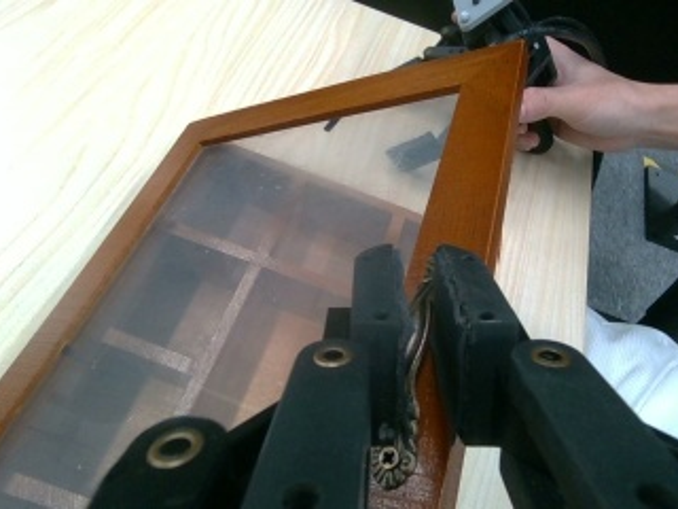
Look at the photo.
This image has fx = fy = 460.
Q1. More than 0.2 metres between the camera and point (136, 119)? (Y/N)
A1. Y.

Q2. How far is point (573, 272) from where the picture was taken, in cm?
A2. 34.5 centimetres.

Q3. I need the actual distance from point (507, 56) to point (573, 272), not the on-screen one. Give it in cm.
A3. 20.5 centimetres.

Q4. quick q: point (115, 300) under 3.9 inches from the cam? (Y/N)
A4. N.

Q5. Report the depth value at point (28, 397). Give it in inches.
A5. 8.1 inches.

